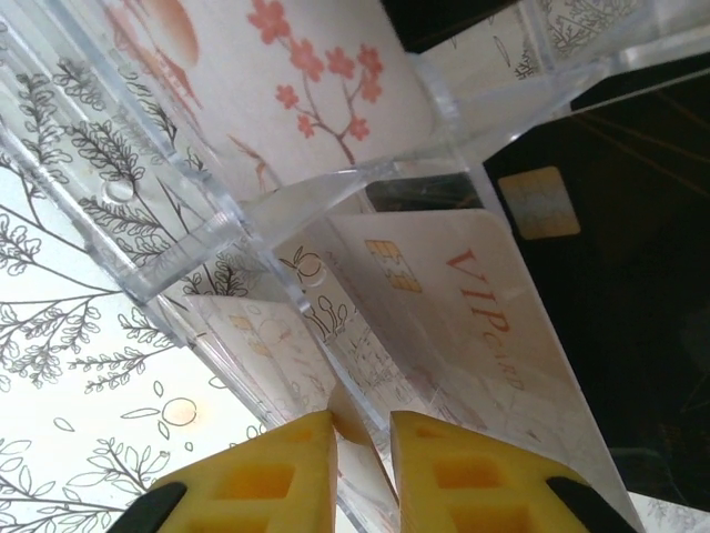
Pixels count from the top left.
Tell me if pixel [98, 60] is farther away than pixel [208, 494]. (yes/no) Yes
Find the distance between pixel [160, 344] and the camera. 0.114 m
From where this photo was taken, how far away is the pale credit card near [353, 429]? 0.088 m
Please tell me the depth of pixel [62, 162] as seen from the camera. 0.097 m
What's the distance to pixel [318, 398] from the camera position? 0.095 m
